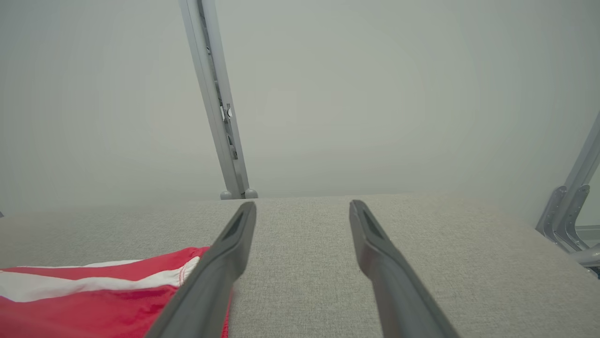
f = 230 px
The range from the camera to point column 517, row 205 is 27.0 in.
The z-distance from the camera to point column 80, row 319 is 7.8 in.
Point column 213, row 69 lies at roughly 23.0 in from the camera.
